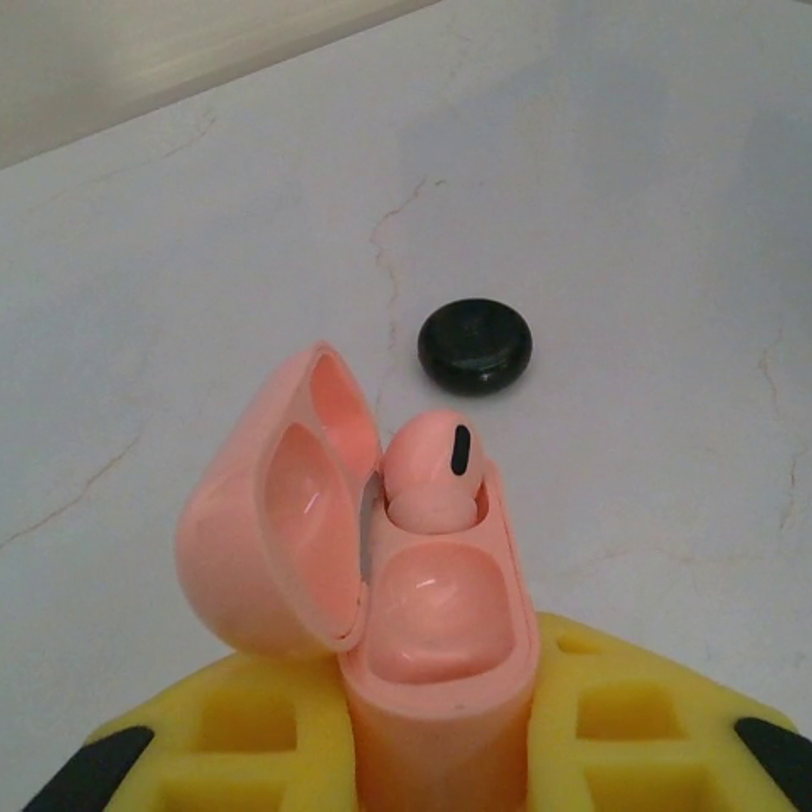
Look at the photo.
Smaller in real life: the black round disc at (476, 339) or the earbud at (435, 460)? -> earbud
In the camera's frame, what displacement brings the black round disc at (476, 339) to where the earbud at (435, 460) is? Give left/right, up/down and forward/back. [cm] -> 1.8 left, 3.6 down, 19.1 back
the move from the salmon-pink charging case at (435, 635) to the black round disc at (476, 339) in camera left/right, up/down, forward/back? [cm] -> 1.8 right, 5.3 up, 21.3 forward
